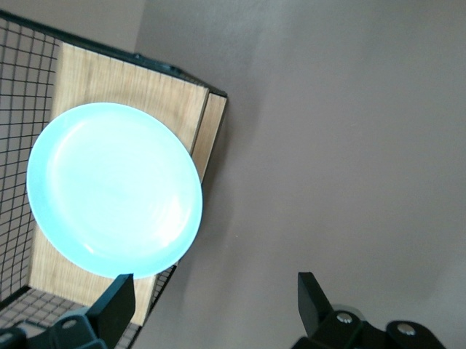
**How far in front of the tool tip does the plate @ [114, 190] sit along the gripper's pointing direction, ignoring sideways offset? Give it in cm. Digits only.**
13.3

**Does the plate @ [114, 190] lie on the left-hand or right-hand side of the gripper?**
left

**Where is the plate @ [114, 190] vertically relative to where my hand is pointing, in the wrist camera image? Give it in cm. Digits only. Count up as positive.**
2.9

